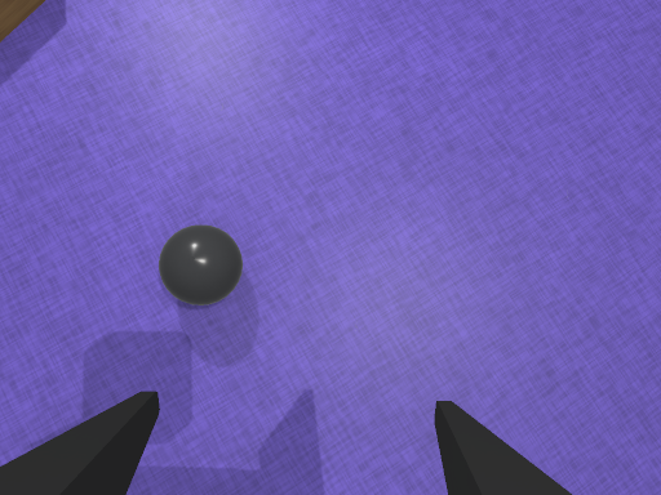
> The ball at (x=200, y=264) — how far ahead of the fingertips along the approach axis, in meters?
0.104
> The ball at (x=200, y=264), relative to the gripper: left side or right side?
left
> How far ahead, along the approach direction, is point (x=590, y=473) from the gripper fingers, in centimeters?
10.2
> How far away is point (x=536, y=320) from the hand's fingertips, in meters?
0.198
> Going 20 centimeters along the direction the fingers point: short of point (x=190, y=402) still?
No.
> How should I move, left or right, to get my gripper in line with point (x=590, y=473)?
right
